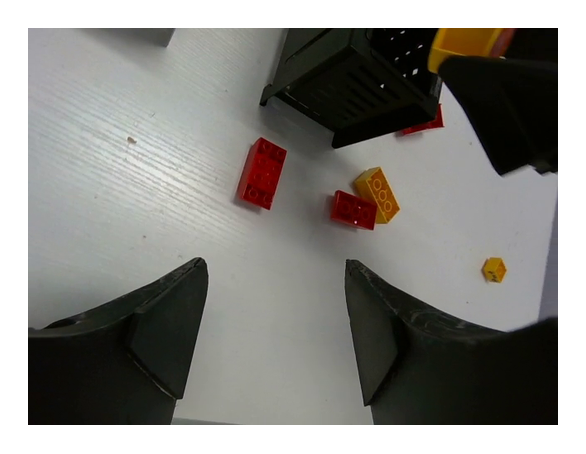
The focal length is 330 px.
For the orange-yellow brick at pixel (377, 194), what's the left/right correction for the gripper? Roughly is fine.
11 cm to the right

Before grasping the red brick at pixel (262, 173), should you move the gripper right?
no

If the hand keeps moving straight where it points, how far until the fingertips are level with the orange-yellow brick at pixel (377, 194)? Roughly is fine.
20 cm

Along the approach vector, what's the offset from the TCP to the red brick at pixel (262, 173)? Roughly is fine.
16 cm

